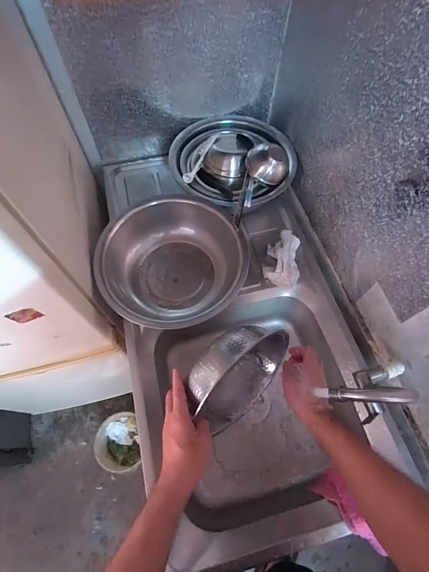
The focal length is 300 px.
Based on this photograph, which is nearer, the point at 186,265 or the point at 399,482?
the point at 399,482

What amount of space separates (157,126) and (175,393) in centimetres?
75.2

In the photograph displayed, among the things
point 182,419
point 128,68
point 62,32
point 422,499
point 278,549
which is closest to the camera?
point 422,499

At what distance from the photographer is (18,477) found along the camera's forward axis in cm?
125.0

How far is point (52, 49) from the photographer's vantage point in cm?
64.8

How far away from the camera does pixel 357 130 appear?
0.572m

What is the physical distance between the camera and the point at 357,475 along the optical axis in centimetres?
38.3

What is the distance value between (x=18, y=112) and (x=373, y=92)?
59.1 cm

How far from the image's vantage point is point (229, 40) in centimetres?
72.6

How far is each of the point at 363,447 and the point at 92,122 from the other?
94.1cm

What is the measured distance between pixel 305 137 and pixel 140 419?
0.773 meters

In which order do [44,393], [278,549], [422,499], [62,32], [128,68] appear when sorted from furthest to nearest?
[44,393], [128,68], [62,32], [278,549], [422,499]

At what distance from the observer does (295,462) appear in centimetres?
74.6

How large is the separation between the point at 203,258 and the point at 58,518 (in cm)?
122.2

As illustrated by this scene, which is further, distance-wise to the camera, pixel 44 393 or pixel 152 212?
pixel 44 393

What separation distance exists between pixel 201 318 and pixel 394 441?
0.455 m

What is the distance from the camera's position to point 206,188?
792 millimetres

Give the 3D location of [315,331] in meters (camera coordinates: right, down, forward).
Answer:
(0.255, 0.115, 0.749)

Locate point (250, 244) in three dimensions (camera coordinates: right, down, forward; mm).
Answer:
(97, -110, 796)

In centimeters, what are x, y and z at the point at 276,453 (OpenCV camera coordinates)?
(15.8, 42.6, 75.6)

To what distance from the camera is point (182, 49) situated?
2.358ft

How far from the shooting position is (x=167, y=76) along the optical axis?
764mm

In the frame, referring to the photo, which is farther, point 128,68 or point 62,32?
point 128,68
